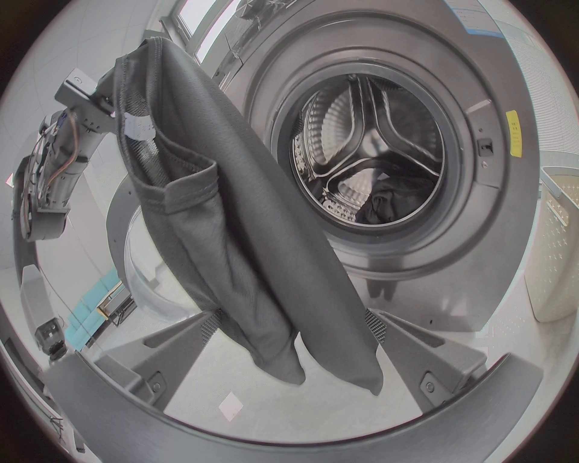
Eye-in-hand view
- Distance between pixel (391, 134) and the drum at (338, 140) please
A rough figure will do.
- About 165 mm
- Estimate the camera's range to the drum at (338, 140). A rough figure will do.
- About 446 mm
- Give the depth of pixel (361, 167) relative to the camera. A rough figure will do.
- About 459 mm
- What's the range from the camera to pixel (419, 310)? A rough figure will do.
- About 277 mm
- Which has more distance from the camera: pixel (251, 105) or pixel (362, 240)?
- Pixel (362, 240)
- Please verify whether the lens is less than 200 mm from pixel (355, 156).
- No
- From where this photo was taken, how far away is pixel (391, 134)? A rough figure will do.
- About 342 mm
